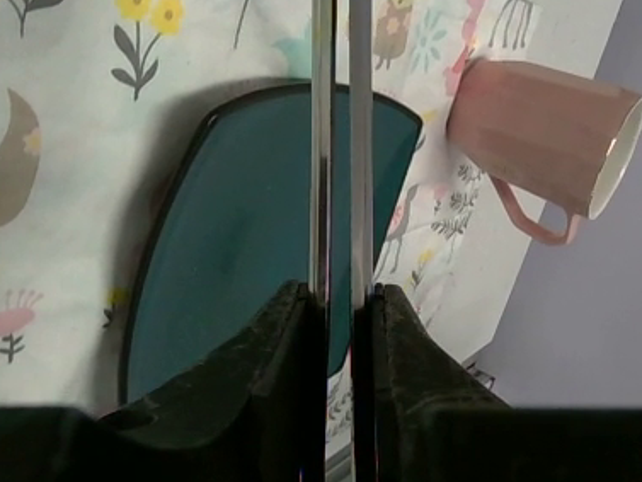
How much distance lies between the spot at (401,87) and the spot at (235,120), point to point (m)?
The 3D distance between the spot at (401,87) and the spot at (235,120) comes to 0.15 m.

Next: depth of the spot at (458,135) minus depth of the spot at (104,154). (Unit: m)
The depth offset of the spot at (458,135) relative to the spot at (104,154) is 0.20 m.

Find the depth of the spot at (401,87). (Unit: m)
In camera coordinates, the spot at (401,87) has a depth of 0.37 m.

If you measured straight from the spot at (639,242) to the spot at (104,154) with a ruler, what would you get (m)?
The distance of the spot at (639,242) from the spot at (104,154) is about 0.69 m.

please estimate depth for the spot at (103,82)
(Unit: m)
The camera is separated from the spot at (103,82) by 0.22 m.

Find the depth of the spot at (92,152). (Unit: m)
The z-distance from the camera to the spot at (92,152) is 0.23 m.

